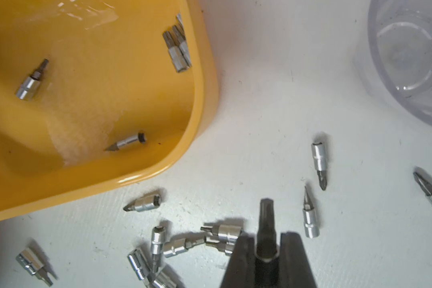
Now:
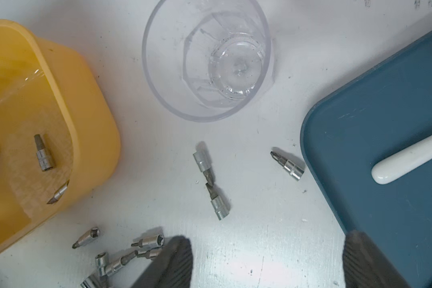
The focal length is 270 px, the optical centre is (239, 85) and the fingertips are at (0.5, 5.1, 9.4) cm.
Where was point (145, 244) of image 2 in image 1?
[221, 234]
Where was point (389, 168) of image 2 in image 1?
out of view
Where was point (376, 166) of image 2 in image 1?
out of view
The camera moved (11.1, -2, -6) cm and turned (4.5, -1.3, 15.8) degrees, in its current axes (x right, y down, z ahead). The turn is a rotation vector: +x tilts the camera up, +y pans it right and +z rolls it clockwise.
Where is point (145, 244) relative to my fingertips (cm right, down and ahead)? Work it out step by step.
Match in image 1: (221, 234)
Lens distortion: small
With the camera's turn undone = (221, 234) rotated by (-4.5, 1.3, -15.8) degrees = (273, 261)
Shift in x = 273 - 145 = 128 px
Pixels from centre = 273 - 239 = 34 px
Depth = (focal length * move right - pixels from centre * move ahead) / shift = (270 * 11.1 - 34 * (-6)) / 128 = (2997 - (-204)) / 128 = 3201 / 128 = 25.0 cm
Right of the camera ~ -8.8 cm
Down from the camera ~ 13.7 cm
From the fingertips = (right, down, depth) - fingertips = (-8.8, 13.7, 25.0) - (0.5, 5.1, 9.4) = (-9.3, 8.6, 15.6) cm
Between the fingers? no
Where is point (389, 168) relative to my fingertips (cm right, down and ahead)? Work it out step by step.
Match in image 1: out of view, so can't triangulate
Estimated depth ~ 21.3 cm
Right of the camera ~ 11.7 cm
Down from the camera ~ 6.0 cm
From the fingertips = (right, down, depth) - fingertips = (11.7, 6.0, 21.3) - (0.5, 5.1, 9.4) = (11.2, 0.9, 11.9) cm
Between the fingers? no
